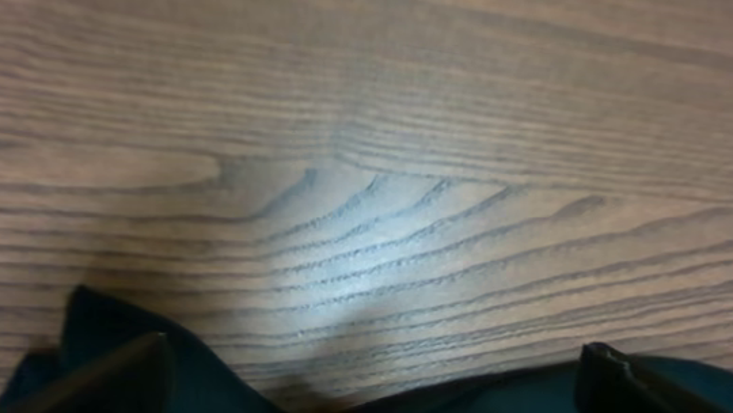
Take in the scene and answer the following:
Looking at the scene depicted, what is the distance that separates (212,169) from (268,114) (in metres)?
0.03

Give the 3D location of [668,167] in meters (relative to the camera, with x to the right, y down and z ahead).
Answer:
(0.164, -0.021, 0.233)

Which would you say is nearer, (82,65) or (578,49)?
(82,65)

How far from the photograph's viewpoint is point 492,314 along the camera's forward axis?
0.20 metres

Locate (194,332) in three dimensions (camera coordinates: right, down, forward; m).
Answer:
(-0.066, 0.049, 0.172)

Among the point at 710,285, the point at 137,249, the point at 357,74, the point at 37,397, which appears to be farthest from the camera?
the point at 710,285

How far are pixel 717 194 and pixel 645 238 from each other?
58 mm

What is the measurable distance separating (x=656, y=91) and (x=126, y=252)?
275mm

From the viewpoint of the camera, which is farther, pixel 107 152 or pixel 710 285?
pixel 710 285

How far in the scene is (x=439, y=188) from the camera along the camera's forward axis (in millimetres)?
202

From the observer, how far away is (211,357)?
0.558 feet

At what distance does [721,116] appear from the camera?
0.811 ft

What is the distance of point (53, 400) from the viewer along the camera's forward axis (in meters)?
0.07

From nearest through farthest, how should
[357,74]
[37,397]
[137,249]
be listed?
[37,397]
[137,249]
[357,74]

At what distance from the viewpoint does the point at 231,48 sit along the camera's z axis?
19.1 cm

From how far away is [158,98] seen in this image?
0.18m

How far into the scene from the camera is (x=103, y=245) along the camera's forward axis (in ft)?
0.56

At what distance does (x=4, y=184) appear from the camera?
0.17 meters

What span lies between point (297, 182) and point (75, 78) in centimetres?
9.6

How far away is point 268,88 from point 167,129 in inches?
1.75

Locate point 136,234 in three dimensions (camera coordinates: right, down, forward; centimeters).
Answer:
(-8.9, 1.1, 17.2)

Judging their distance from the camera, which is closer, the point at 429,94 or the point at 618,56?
the point at 429,94

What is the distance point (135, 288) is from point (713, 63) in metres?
0.33
